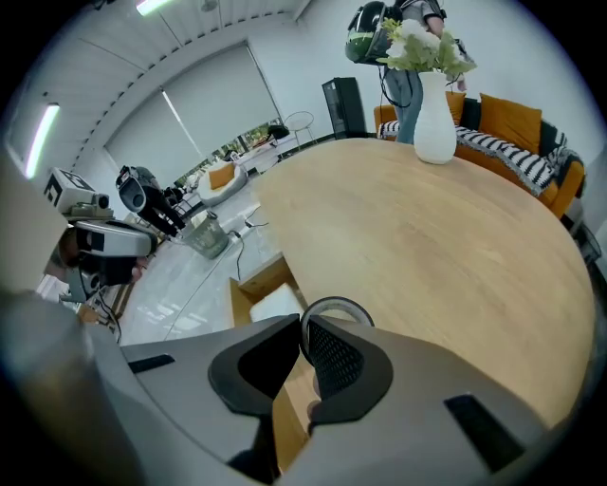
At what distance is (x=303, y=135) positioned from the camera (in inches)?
92.45

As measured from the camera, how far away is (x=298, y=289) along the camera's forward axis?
28.2cm

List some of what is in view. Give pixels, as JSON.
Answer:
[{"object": "grey ring", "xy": [341, 301]}]

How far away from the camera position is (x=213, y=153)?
2.215m

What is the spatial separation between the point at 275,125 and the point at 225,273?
2.738 m

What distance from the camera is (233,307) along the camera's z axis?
0.729 feet

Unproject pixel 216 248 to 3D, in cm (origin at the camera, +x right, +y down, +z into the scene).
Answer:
(-72.5, 2.7, 109.2)

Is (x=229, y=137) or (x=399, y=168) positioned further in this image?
(x=229, y=137)

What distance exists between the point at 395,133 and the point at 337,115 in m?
1.312

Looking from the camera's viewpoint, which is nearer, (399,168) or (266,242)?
(399,168)

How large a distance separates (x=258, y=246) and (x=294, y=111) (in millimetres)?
2696

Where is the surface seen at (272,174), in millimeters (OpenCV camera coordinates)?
(-120, -277, 520)

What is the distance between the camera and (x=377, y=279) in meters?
0.139

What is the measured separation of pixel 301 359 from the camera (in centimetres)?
20.1

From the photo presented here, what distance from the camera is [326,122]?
90.73 inches

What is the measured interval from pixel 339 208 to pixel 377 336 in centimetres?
20.3

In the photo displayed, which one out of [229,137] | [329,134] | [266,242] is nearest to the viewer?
[266,242]

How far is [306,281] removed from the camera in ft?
0.549
